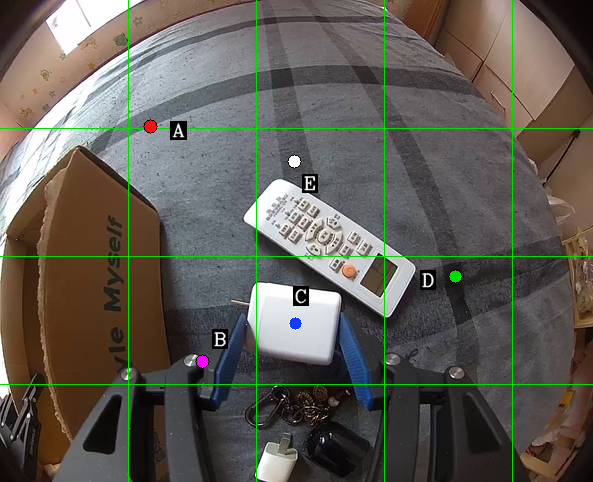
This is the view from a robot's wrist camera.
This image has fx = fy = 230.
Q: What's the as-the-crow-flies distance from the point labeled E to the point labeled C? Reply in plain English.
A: roughly 0.148 m
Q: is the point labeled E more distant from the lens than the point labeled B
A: Yes.
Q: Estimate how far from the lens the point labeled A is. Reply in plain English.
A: That's 0.232 m.
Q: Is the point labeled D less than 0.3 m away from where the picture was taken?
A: Yes.
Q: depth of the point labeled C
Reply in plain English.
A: Estimated at 0.111 m.
